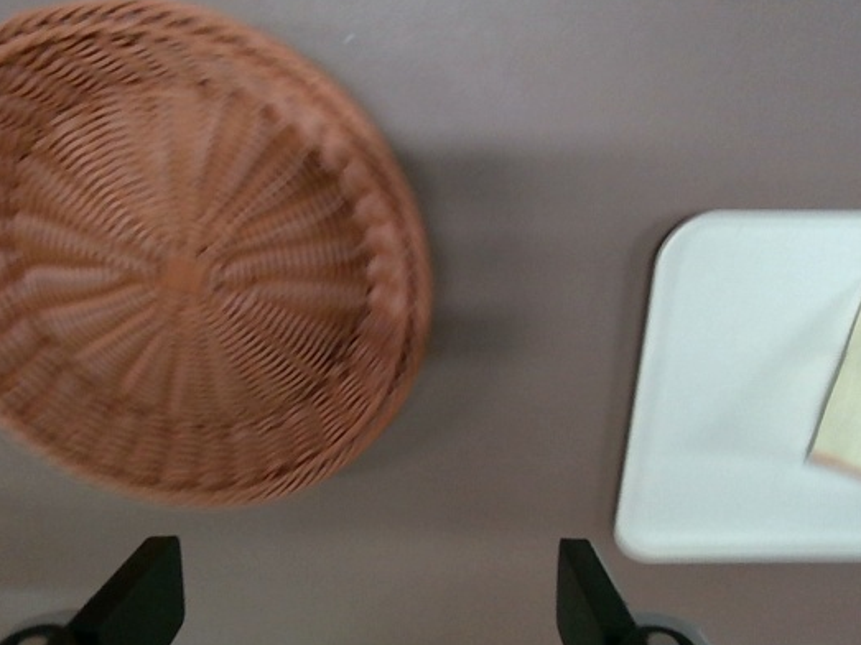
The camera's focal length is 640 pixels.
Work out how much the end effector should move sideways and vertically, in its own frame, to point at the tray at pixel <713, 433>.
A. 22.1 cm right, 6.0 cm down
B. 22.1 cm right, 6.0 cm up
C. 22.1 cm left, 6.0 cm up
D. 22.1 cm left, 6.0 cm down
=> A
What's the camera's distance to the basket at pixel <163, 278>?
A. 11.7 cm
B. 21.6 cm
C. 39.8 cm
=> C
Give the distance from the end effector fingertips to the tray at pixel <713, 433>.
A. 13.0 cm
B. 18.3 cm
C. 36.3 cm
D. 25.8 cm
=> C
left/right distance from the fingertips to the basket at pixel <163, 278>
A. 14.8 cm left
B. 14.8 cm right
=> A
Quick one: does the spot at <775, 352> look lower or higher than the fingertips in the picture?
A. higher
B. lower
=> A
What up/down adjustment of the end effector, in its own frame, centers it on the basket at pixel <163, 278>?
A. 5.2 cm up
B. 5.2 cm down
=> A
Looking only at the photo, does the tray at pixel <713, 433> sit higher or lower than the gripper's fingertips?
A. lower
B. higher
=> B
